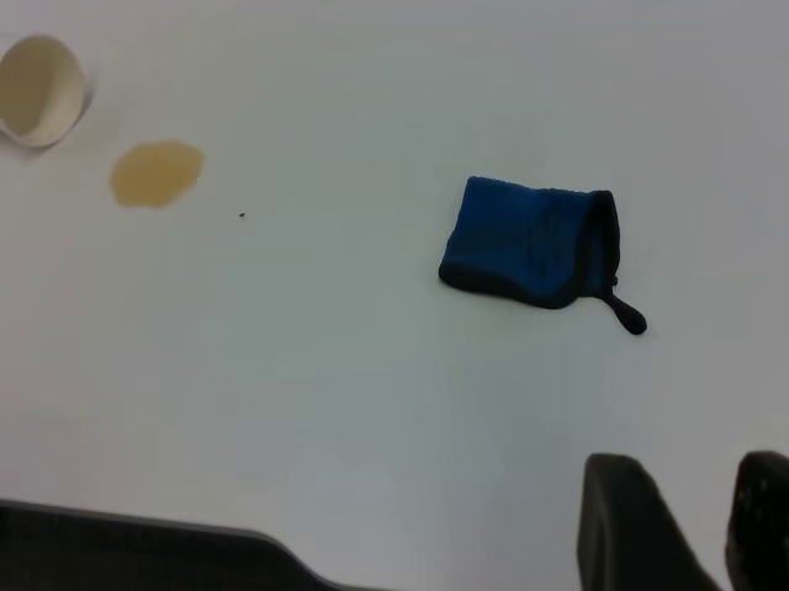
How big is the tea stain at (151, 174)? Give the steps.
True size ≈ 7.0 cm
Endpoints: (112, 174), (199, 174)
Apparent size = 199 - 112 = 87 px
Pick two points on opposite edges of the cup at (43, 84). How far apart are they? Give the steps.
True size ≈ 9.0 cm
Endpoints: (43, 35), (43, 145)
Apparent size = 145 - 35 = 110 px
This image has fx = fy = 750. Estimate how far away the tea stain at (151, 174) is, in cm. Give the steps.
Distance from the camera = focal length × true size / apparent size = 750 × 7.0 / 87 = 60.3 cm
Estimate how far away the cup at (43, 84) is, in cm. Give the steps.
Distance from the camera = focal length × true size / apparent size = 750 × 9.0 / 110 = 61.4 cm
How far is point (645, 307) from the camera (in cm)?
55.3
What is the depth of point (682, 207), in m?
0.60
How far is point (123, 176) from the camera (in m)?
0.62
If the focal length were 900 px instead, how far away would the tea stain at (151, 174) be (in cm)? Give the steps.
Distance from the camera = focal length × true size / apparent size = 900 × 7.0 / 87 = 72.4 cm
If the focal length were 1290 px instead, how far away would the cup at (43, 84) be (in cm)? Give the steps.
Distance from the camera = focal length × true size / apparent size = 1290 × 9.0 / 110 = 105.5 cm
